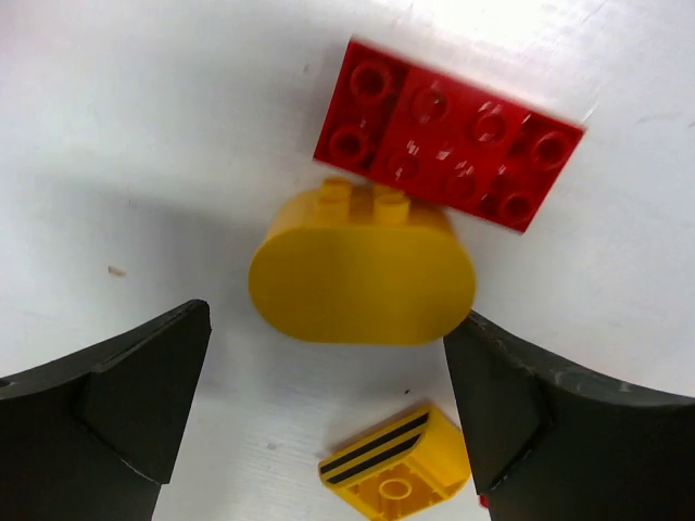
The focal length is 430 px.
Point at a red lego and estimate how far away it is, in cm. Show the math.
Pixel: (408, 127)
Edge pixels: (332, 98), (553, 181)
Span in pixels = √((553 - 332)² + (181 - 98)²) = 236 px
Physical span ≈ 6.2 cm
Distance from the camera = focal length × physical span / span in pixels = 430 × 6.2 / 236 = 11.3 cm
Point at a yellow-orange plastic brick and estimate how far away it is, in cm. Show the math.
Pixel: (365, 265)
Edge pixels: (253, 258), (471, 264)
Span in pixels = √((471 - 253)² + (264 - 258)²) = 218 px
Physical span ≈ 5.8 cm
Distance from the camera = focal length × physical span / span in pixels = 430 × 5.8 / 218 = 11.4 cm
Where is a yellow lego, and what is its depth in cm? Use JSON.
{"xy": [411, 466], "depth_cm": 16.6}
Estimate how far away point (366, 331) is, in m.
0.125
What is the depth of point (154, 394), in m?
0.108
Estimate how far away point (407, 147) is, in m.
0.109
